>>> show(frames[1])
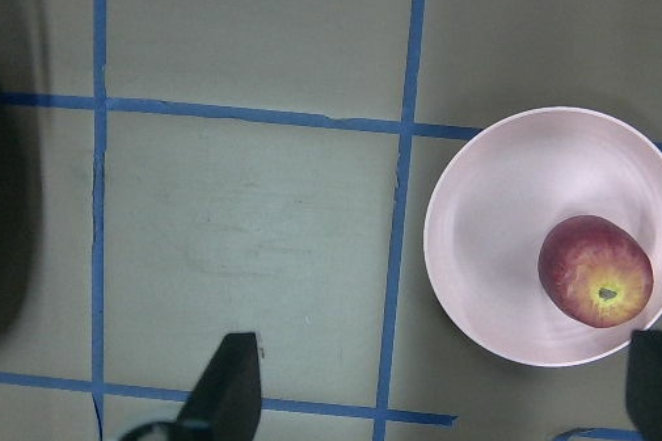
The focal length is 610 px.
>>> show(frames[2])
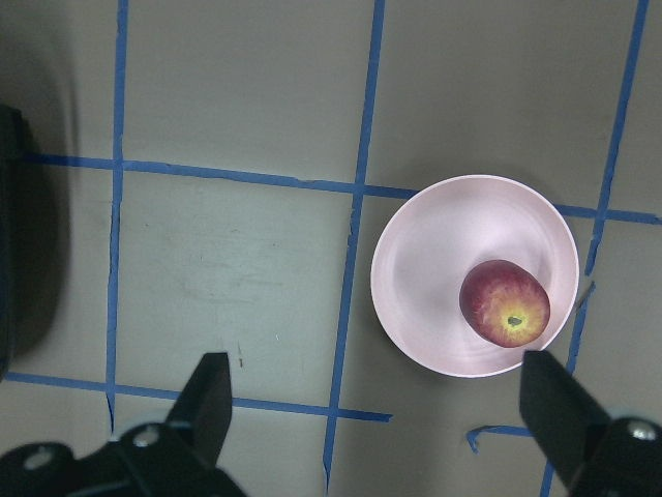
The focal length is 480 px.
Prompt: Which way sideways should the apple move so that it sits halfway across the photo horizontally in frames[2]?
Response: left

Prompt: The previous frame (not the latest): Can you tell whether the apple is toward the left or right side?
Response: right

